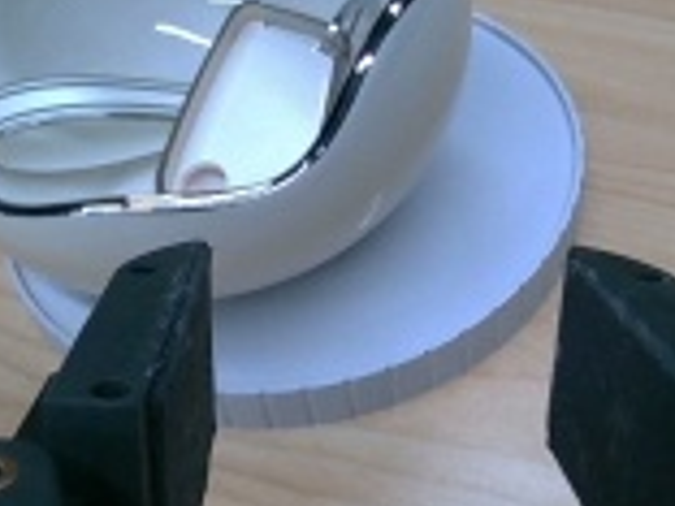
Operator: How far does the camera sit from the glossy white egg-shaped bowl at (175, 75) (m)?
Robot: 0.259
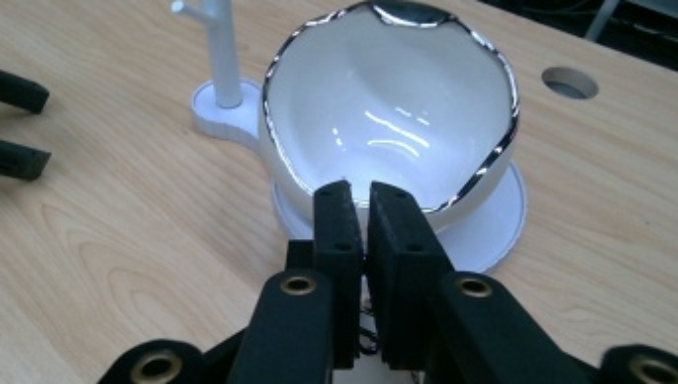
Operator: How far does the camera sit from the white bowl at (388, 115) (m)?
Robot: 0.278
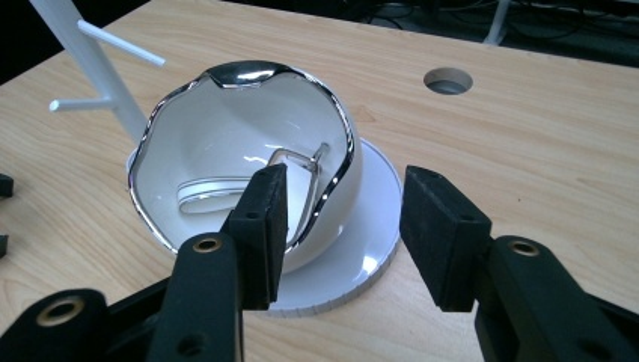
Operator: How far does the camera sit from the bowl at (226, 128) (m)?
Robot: 0.235
